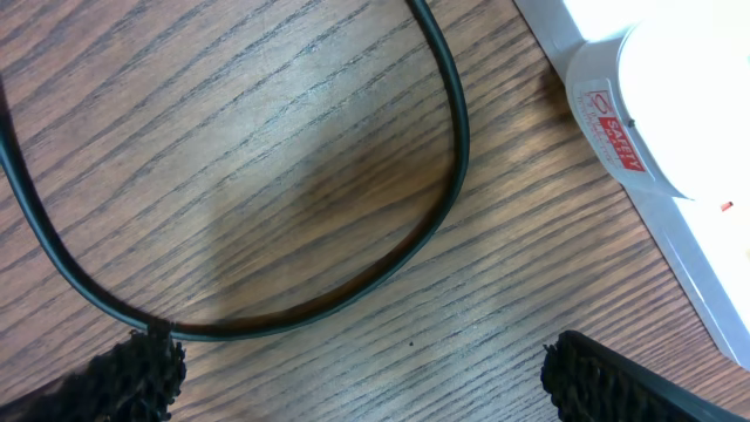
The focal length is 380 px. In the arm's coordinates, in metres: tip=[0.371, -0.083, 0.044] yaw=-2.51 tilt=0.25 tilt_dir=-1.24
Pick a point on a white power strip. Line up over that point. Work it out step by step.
White power strip: at (701, 233)
Where the gripper would land: (361, 275)
Offset right in the image ≈ 0.110 m
Offset up in the image ≈ 0.021 m
Image right, in the arm's axes = (cos(yaw), sin(yaw)) = (cos(-2.51), sin(-2.51)) = (-0.807, -0.590)
Image up, in the arm's axes = (-sin(yaw), cos(yaw)) = (0.590, -0.807)
Move = offset right × image right + offset up × image up = 0.110 × (-0.807, -0.590) + 0.021 × (0.590, -0.807) = (-0.076, -0.082) m
New position = tip + move = (0.371, -0.083) + (-0.076, -0.082) = (0.295, -0.165) m
Distance to move = √((-0.076)² + (-0.082)²) = 0.112 m
Lined up already (within 0.02 m)? 0.112 ≥ 0.02, so no
